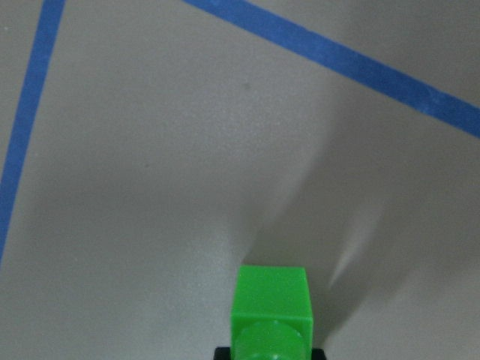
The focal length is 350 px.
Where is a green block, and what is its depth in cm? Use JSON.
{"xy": [272, 318], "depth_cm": 12.5}
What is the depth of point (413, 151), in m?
0.142
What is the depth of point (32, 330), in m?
0.201
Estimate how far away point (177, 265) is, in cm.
17.5
